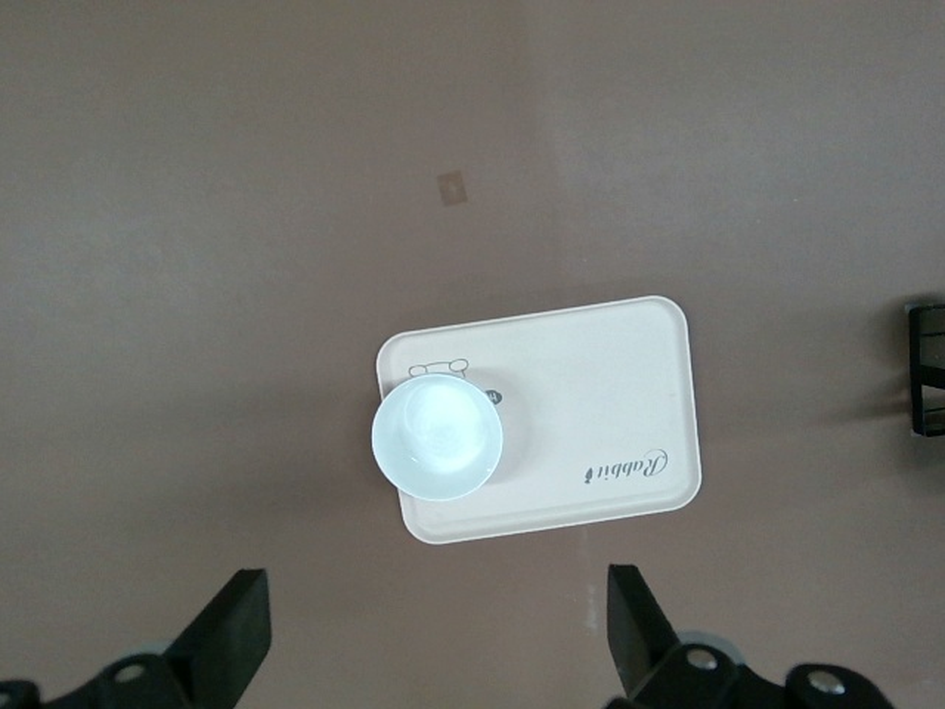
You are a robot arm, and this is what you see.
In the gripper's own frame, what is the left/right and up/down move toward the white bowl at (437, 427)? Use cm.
Left by 2.9 cm, down by 3.7 cm
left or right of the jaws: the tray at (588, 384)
Right
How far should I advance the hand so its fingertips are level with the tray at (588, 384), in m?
0.407 m
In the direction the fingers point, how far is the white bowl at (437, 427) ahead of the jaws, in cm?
39.4 cm
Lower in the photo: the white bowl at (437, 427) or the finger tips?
The finger tips
